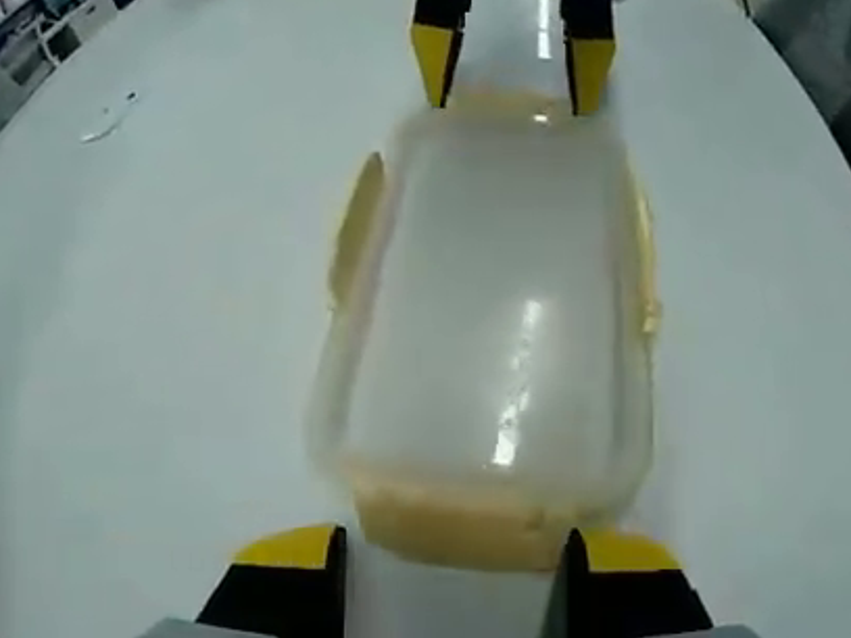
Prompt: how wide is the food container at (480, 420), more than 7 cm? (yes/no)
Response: Yes

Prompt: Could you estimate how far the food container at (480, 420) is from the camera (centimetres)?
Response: 14.0

